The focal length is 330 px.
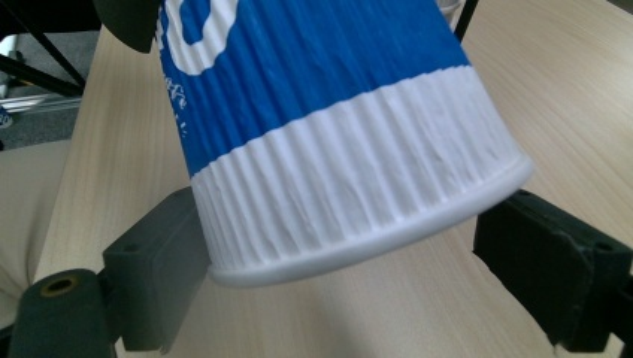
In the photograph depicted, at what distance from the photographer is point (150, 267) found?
0.06 meters

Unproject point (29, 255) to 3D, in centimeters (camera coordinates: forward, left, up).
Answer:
(26.5, 23.6, -6.4)

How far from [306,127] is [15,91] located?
5.559 feet

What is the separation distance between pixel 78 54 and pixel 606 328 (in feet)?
6.07

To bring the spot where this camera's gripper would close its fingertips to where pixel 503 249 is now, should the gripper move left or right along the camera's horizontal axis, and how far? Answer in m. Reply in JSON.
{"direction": "right", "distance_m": 0.041}

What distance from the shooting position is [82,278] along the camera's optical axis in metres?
0.06

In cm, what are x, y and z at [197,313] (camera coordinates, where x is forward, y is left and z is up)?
(16.0, 5.9, -6.7)

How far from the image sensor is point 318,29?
63 mm

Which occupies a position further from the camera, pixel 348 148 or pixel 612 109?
pixel 612 109

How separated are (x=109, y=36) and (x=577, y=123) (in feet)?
1.41

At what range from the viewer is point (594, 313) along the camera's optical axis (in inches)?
2.59

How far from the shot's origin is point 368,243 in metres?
0.06

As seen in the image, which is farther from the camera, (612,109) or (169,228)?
(612,109)

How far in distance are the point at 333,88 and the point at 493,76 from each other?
0.30 meters

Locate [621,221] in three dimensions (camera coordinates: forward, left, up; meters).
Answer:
(0.206, -0.195, -0.028)

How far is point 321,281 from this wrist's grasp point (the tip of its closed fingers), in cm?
7.9

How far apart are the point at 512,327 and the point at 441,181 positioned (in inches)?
5.75

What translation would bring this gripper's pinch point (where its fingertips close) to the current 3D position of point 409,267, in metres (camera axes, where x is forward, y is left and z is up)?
(0.069, -0.044, -0.043)

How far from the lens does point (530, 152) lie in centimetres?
24.0

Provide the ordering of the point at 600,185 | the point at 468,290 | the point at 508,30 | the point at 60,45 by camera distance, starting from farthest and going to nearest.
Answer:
the point at 60,45, the point at 508,30, the point at 600,185, the point at 468,290

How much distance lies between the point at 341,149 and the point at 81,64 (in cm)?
172.8

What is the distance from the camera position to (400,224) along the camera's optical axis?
0.06 m

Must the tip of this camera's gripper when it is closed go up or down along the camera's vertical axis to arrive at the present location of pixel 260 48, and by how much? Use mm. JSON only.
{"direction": "up", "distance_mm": 33}

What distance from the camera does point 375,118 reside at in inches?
2.45

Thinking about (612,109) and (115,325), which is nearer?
(115,325)

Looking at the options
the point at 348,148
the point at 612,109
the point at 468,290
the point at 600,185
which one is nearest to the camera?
the point at 348,148

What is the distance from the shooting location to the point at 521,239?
79mm
